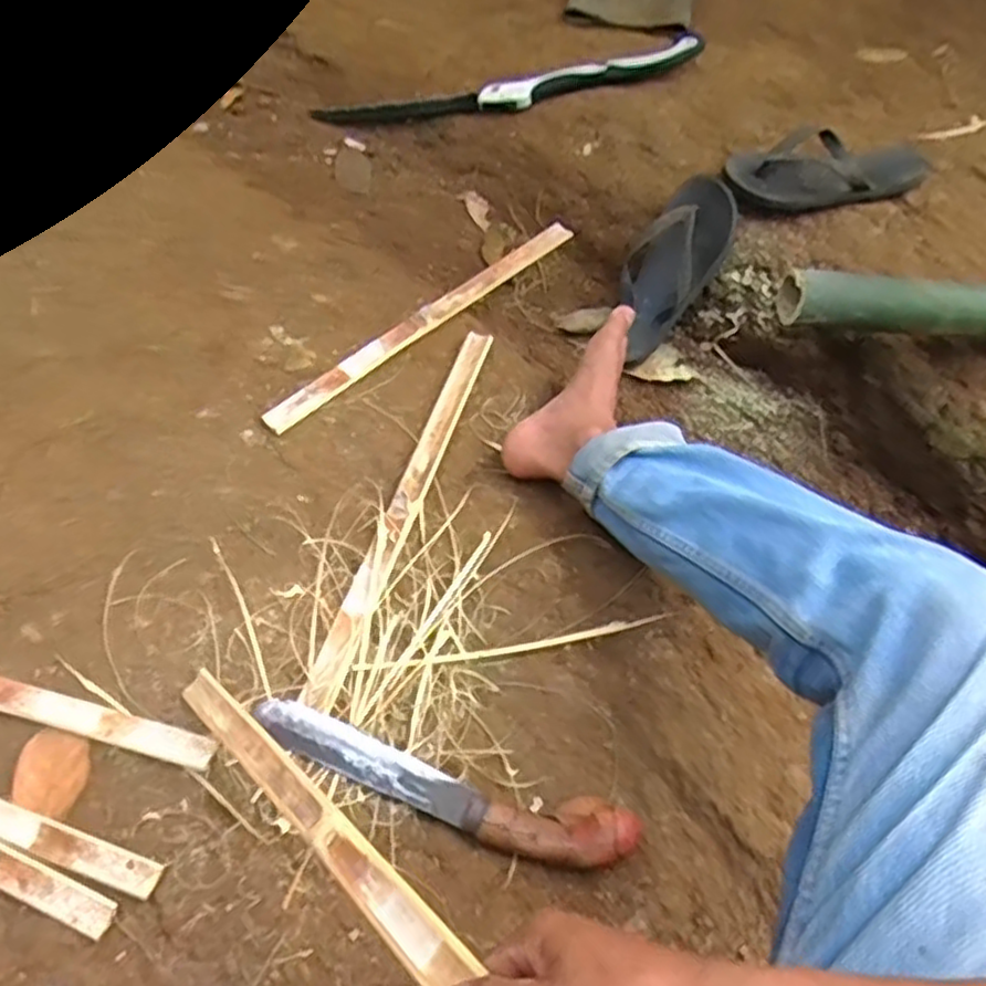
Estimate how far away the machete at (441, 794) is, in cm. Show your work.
Opposite edges: (254, 718), (637, 843)
True size ~ 34.4 cm
Size in the image = sqrt((637 - 254)**2 + (843 - 718)**2) = 403 px
Focal length ~ 780 px
Distance = focal length * true size / size in the image = 780 * 34.4 / 403 = 66.6 cm
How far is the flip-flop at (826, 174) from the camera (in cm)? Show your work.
Opposite edges: (729, 185), (921, 154)
True size ~ 26.3 cm
Size in the image = sqrt((921 - 729)**2 + (185 - 154)**2) = 194 px
Distance = focal length * true size / size in the image = 780 * 26.3 / 194 = 105.7 cm
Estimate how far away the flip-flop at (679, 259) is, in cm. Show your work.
Opposite edges: (738, 213), (625, 360)
True size ~ 24.5 cm
Size in the image = sqrt((738 - 625)**2 + (360 - 213)**2) = 185 px
Distance = focal length * true size / size in the image = 780 * 24.5 / 185 = 103.3 cm
